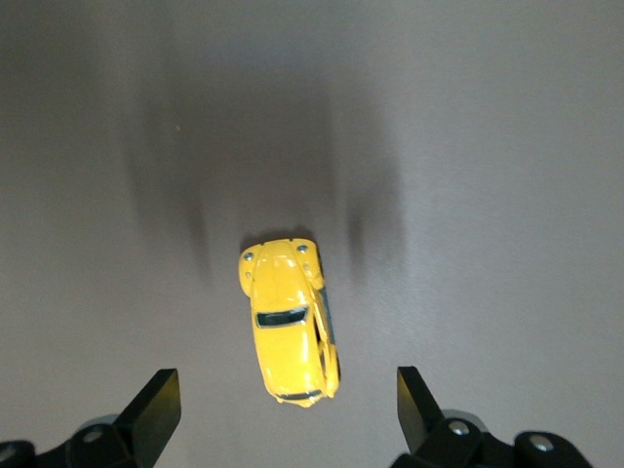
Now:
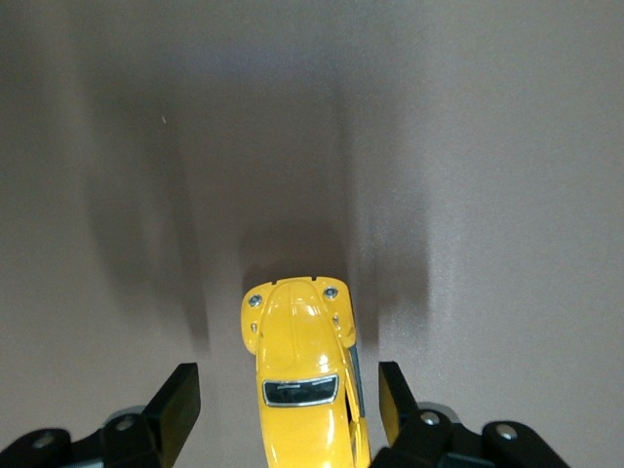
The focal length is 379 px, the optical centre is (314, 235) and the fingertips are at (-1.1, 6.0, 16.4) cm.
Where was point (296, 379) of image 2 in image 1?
[278, 310]
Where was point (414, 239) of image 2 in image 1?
[384, 207]
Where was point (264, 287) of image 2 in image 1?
[255, 247]
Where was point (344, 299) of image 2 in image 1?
[312, 253]
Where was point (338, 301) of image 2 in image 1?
[308, 254]
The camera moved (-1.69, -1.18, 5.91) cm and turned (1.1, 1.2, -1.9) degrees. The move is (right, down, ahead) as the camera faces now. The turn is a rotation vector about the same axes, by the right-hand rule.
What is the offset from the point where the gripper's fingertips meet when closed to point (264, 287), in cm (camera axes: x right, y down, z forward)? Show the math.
In image 1: (255, 247)
Lens distortion: small
Corrected for the turn = (255, 247) rotated by (-1.1, -1.2, 1.9) degrees = (246, 252)
Disparity in y = 252 - 287 = -35 px
Pixels from centre = 252 - 235 = 17 px
Depth = (focal length * move down - pixels from centre * move ahead) / disparity = (379 * (-1.18) - 17 * 5.91) / (-35) = (-447.22 - 100.47) / (-35) = -547.69 / (-35) = 15.6 cm
Right of the camera = (x - centre x) * depth / focal length = (264 - 314) * 15.6 / 379 = -2.1 cm
Down from the camera = (y - centre y) * depth / focal length = (287 - 235) * 15.6 / 379 = 2.1 cm
From the fingertips = (right, down, depth) - fingertips = (-2.1, 2.1, 15.6) - (-1.1, 6.0, 16.4) = (-1.0, -3.9, -0.8) cm
Between the fingers? no
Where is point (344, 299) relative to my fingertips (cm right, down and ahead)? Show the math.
In image 1: (312, 253)
Lens distortion: small
Corrected for the turn = (312, 253) rotated by (-1.1, -1.2, 1.9) degrees = (303, 260)
Disparity in x = 303 - 344 = -41 px
Pixels from centre = 303 - 314 = -11 px
Depth = (focal length * move right - pixels from centre * move ahead) / disparity = (379 * (-1.69) - (-11) * 5.91) / (-41) = (-640.51 - (-65.01)) / (-41) = -575.5 / (-41) = 14.0 cm
Right of the camera = (x - centre x) * depth / focal length = (344 - 314) * 14.0 / 379 = 1.1 cm
Down from the camera = (y - centre y) * depth / focal length = (299 - 235) * 14.0 / 379 = 2.4 cm
From the fingertips = (right, down, depth) - fingertips = (1.1, 2.4, 14.0) - (-1.1, 6.0, 16.4) = (2.2, -3.6, -2.4) cm
Between the fingers? no
